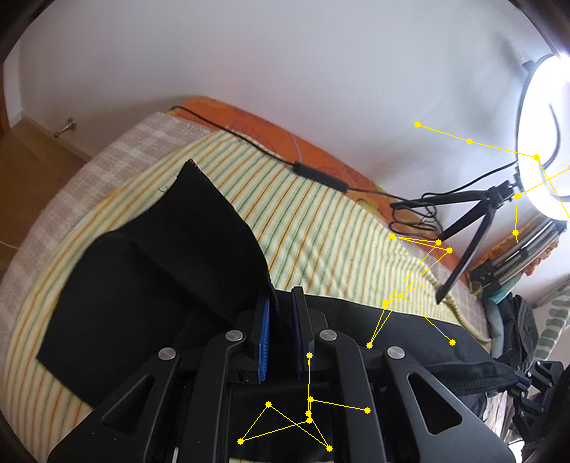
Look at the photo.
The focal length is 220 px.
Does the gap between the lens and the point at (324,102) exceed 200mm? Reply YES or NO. YES.
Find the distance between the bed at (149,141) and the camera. I'd estimate 178mm.
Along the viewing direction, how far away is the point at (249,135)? It's roughly 250mm from the lens.
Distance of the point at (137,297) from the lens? I'd estimate 110mm.
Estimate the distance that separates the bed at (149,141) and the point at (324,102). 217mm
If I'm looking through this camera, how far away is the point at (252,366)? The depth is 65mm.
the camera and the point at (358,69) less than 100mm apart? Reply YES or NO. NO.
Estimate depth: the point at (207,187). It's about 152mm away.
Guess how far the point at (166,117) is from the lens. It's 205mm away.
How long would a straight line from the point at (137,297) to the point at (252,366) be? Around 91mm, point to point.
